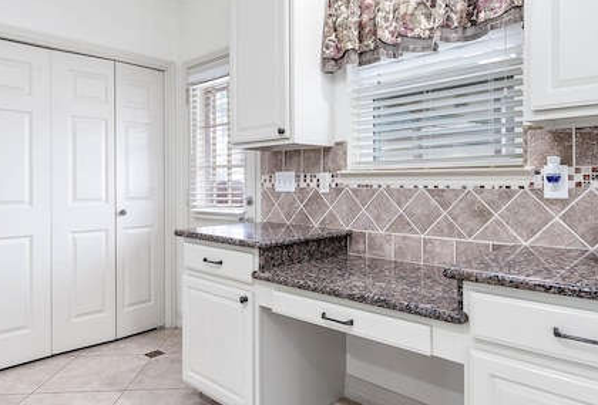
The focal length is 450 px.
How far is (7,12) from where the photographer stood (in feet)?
8.92

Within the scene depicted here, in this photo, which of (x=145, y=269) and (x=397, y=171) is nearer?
(x=397, y=171)

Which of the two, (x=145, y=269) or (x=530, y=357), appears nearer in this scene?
(x=530, y=357)

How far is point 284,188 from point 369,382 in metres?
1.17

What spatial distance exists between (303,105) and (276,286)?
0.93 m

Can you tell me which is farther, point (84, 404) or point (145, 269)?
point (145, 269)

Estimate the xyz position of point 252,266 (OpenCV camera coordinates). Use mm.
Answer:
(-204, 281, 1976)

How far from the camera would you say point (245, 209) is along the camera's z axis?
2.99 metres

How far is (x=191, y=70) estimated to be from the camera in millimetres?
3470

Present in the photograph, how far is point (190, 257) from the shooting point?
2.34m

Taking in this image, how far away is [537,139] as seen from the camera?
1.71 metres

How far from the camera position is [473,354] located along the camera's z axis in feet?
4.28

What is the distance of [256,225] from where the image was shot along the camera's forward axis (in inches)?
106

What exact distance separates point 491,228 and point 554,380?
765 mm

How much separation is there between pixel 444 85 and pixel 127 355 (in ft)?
8.60

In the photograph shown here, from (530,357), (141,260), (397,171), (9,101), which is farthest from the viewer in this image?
(141,260)

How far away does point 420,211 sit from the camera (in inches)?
80.2

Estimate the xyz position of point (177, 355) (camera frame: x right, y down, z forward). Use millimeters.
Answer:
(-822, 1037, 3055)

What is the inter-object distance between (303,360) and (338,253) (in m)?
0.54

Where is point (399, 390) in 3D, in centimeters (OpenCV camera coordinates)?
(49, 92, 220)

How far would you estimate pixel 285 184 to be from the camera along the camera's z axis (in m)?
2.68

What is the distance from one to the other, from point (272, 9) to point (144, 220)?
195cm

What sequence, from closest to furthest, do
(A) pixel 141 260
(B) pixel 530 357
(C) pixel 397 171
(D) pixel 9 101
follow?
(B) pixel 530 357, (C) pixel 397 171, (D) pixel 9 101, (A) pixel 141 260
